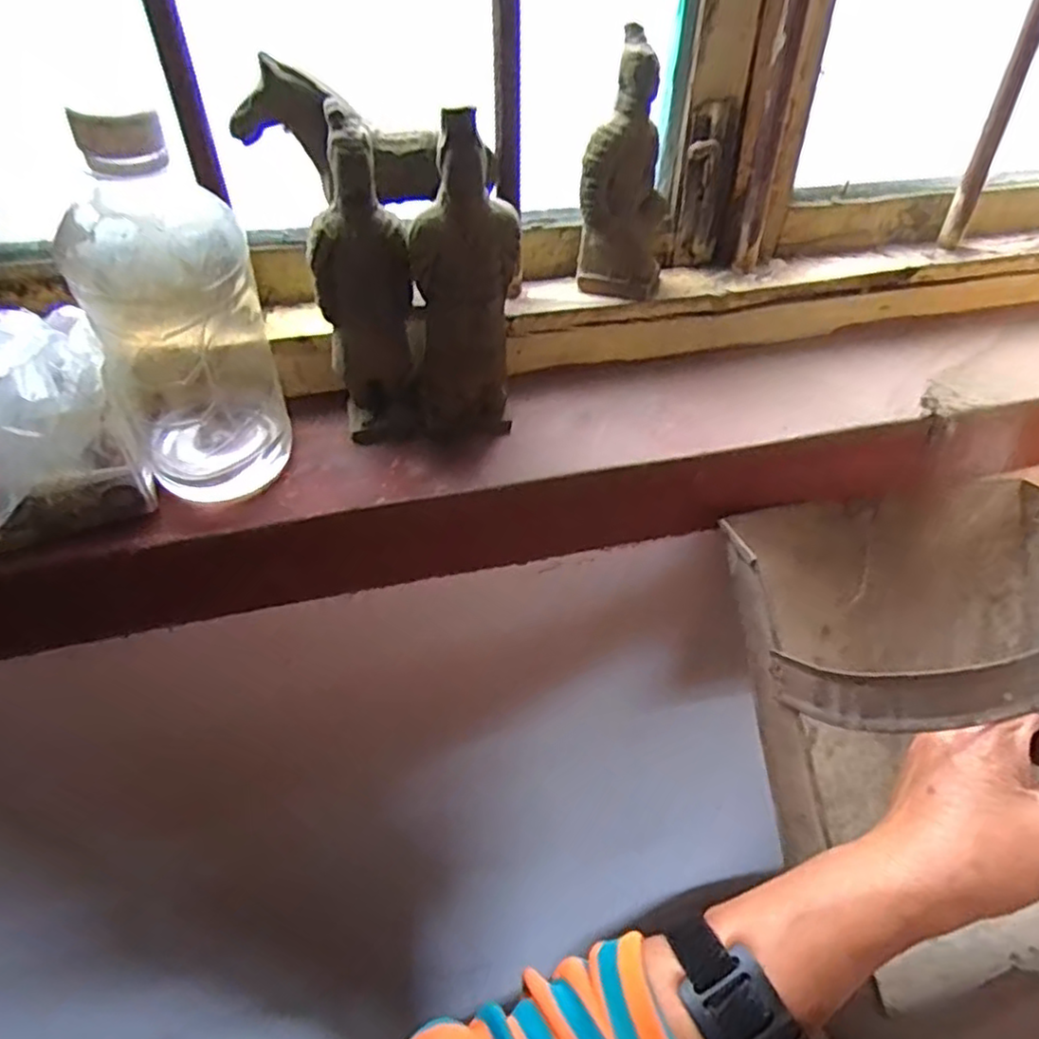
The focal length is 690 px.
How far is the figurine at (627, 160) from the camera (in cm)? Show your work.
Endpoints: (630, 22), (620, 298)
Real size ≈ 15.7 cm
Apparent size = √((630 - 620)² + (298 - 22)²) = 276 px
Distance = focal length × real size / apparent size = 690 × 15.7 / 276 = 39.2 cm
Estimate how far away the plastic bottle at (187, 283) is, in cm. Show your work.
Endpoints: (68, 108), (250, 497)
Real size ≈ 19.6 cm
Apparent size = √((250 - 68)² + (497 - 108)²) = 429 px
Distance = focal length × real size / apparent size = 690 × 19.6 / 429 = 31.5 cm
